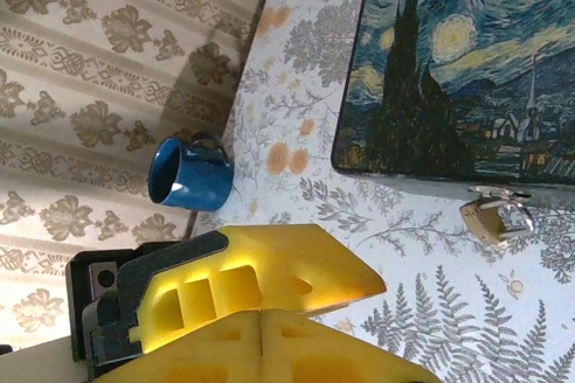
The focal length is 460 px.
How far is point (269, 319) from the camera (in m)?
0.084
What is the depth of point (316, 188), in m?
0.474
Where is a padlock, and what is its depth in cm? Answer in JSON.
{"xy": [494, 217], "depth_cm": 29.2}
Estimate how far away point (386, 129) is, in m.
0.305
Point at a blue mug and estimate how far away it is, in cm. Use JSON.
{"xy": [184, 171], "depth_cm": 55.6}
